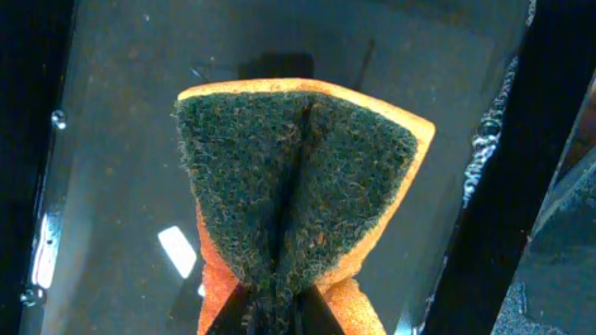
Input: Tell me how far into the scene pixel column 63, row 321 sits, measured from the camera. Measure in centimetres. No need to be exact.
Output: about 18 cm
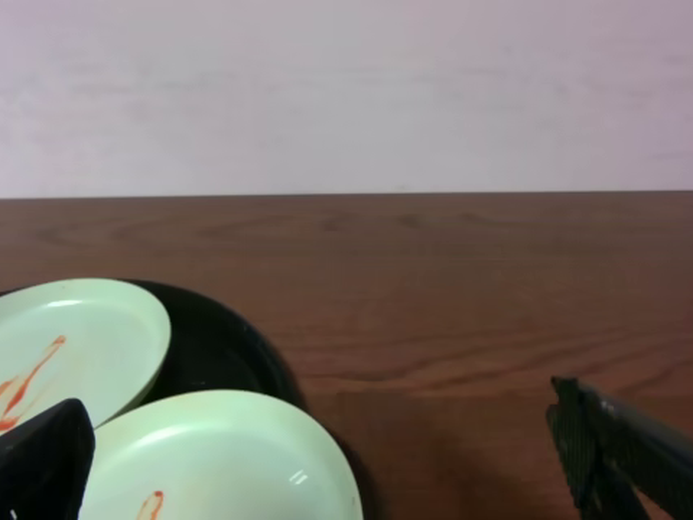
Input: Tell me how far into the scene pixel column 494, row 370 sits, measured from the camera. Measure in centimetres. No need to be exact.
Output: about 35 cm
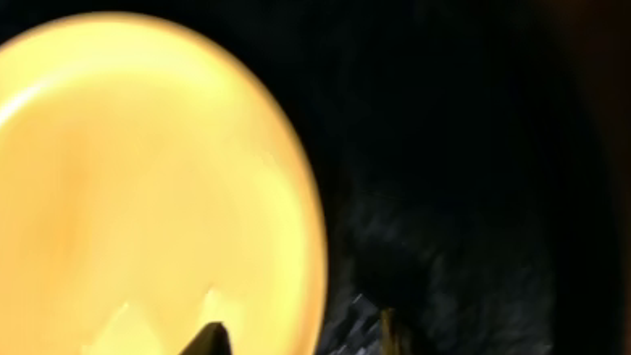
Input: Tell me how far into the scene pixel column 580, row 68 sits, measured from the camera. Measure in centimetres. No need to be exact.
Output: about 18 cm
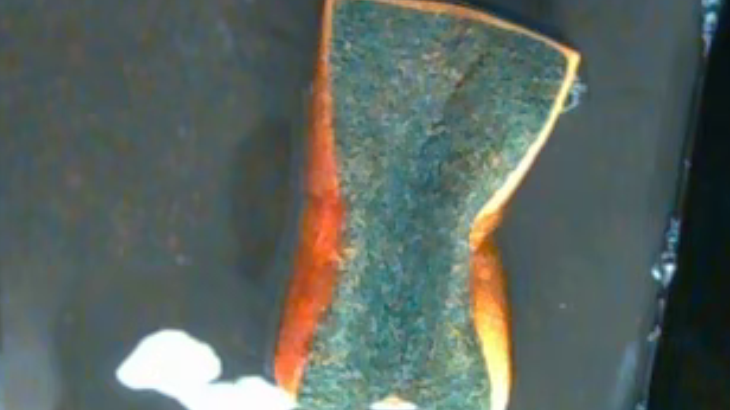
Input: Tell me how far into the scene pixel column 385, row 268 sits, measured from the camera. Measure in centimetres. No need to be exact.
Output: about 16 cm
